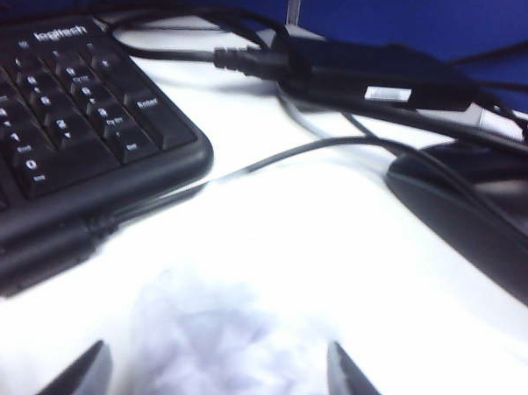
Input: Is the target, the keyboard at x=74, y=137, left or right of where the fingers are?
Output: left
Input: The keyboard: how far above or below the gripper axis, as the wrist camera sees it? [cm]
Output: 1.3 up
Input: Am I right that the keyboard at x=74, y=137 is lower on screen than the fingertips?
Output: no
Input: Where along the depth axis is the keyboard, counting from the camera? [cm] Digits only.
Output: 17.6
